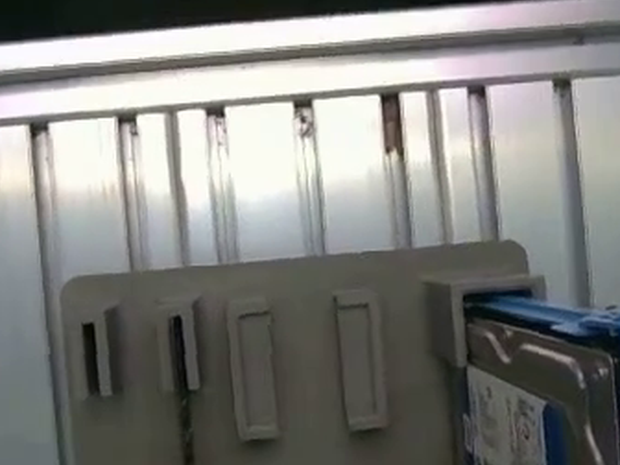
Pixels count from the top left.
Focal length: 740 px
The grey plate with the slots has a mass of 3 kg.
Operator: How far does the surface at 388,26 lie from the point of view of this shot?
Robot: 0.337 m.
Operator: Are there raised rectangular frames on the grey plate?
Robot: Yes, there are several.
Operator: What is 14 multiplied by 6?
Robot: 84
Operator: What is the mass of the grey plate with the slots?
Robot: 3 kg
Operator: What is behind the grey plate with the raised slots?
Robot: A ribbed, shiny metallic surface
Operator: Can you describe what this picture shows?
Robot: A grey plate with several raised rectangular slots sits in front of a ribbed metallic surface, with a metal, blue and white device resembling a hard drive at the right.
